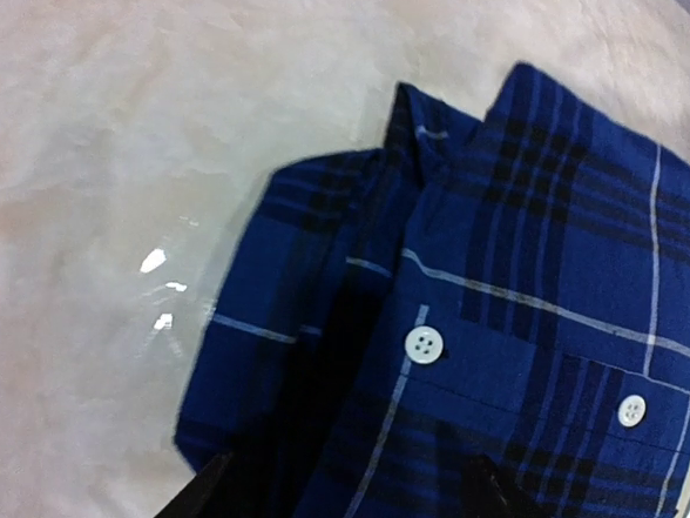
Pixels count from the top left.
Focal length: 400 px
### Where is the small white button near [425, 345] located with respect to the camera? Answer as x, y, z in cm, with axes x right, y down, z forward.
(2.5, 2.6, 13.3)

